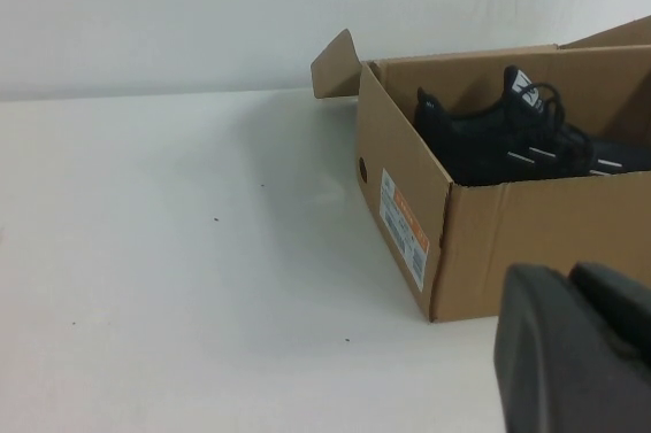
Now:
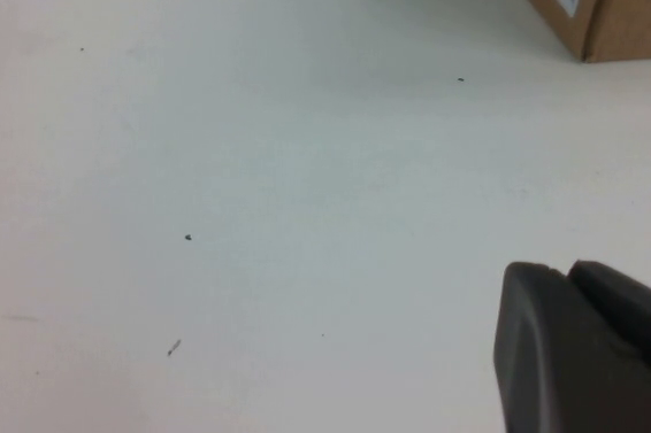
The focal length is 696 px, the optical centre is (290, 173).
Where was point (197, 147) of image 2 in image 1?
[158, 405]
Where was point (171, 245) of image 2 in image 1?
out of view
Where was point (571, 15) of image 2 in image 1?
[420, 290]
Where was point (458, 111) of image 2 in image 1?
[343, 368]
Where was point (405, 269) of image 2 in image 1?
out of view
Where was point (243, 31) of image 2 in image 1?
[192, 298]
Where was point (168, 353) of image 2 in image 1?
out of view
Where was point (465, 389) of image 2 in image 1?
out of view
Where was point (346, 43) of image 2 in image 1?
[267, 307]
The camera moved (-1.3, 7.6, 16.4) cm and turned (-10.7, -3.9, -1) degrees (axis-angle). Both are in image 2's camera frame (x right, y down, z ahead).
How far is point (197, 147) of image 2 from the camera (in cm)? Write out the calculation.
Match in image 1: (158, 405)
Lens distortion: small
Without the rotation = (158, 405) rotated by (10.7, 3.9, 1) degrees = (208, 264)
Disparity in y = 264 − 147 = 117 px
Pixels from centre = 264 − 173 = 91 px
Depth = (focal length × move down − pixels from centre × move ahead) / disparity = (696 × 7.6 − 91 × 16.4) / 117 = (5289.6 − 1492.4) / 117 = 3797.2 / 117 = 32.5 cm
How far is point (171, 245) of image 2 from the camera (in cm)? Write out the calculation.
Match in image 1: out of view, so can't triangulate
Depth by eye ≈ 28.3 cm
